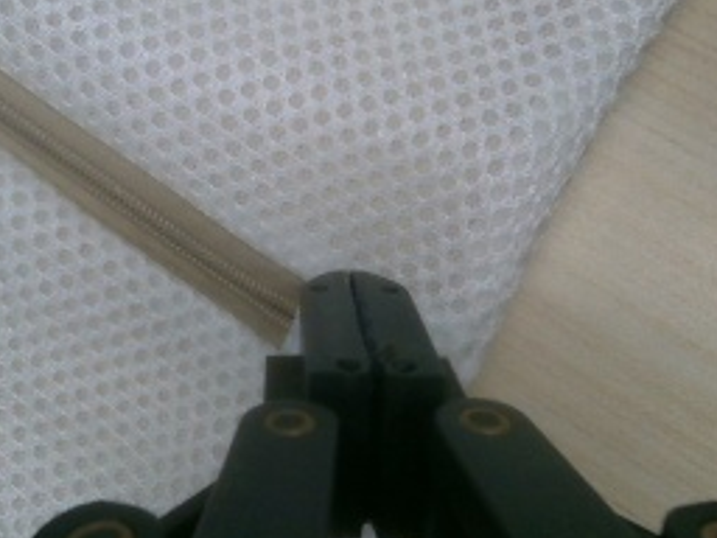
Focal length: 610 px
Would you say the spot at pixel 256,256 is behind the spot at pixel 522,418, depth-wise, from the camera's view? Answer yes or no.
Yes.
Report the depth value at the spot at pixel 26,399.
11.3 centimetres.
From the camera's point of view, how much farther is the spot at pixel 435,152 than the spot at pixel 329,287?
2.1 centimetres.
